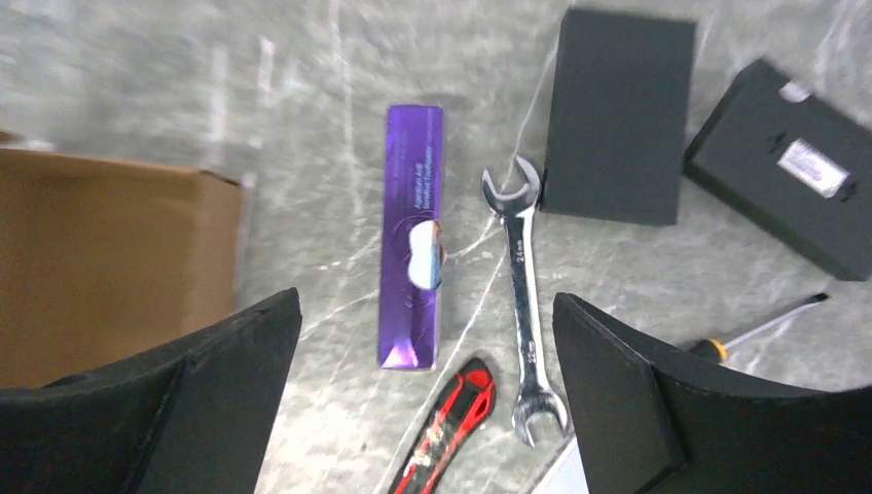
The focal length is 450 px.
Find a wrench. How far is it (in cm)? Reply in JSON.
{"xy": [513, 206], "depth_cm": 35.4}
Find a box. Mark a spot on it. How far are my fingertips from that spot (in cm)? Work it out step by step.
Where the fingertips would meet: pixel (426, 301), depth ≈ 14.9 cm
Box: pixel (779, 151), depth ≈ 33.4 cm
Forward = object depth - fingertip depth = 33.4 - 14.9 = 18.5 cm
Right of the fingertips ≈ 26.0 cm
Down from the fingertips ≈ -8.9 cm
Distance = sqrt(forward^2 + right^2 + down^2) = sqrt(18.5^2 + 26.0^2 + (-8.9)^2) = 33.1 cm
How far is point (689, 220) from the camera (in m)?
0.357
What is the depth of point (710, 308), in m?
0.354
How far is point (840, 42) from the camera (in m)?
0.361
